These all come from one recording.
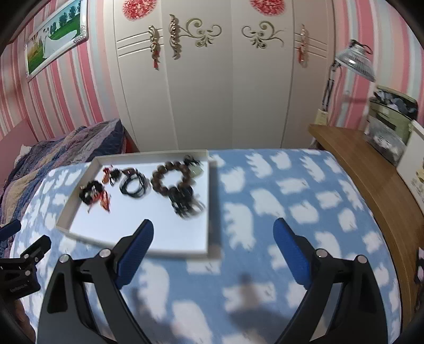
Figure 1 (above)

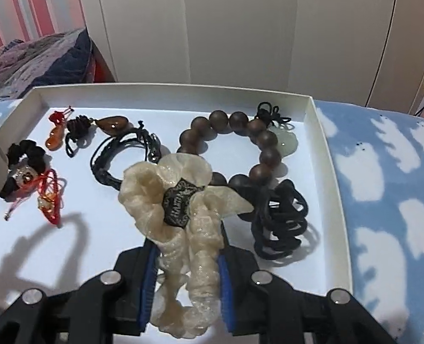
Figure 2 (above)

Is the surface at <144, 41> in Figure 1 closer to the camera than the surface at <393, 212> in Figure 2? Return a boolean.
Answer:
False
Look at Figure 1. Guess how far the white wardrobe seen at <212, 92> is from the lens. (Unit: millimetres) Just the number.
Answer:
942
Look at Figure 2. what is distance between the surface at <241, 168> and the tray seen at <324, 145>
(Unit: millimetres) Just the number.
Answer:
75
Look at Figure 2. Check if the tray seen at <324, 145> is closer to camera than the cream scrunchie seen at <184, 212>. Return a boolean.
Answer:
False
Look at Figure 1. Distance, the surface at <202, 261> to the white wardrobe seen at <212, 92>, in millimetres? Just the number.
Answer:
966
